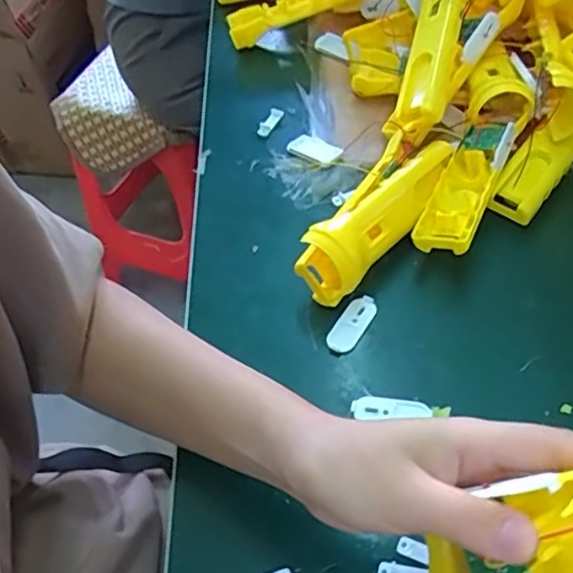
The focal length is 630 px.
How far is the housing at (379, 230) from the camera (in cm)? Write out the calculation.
Endpoints: (448, 142), (306, 285)
True span ≈ 14.9 cm
Span in pixels = √((448 - 306)² + (285 - 142)²) = 202 px
Depth = focal length × true span / span in pixels = 630 × 14.9 / 202 = 46.5 cm
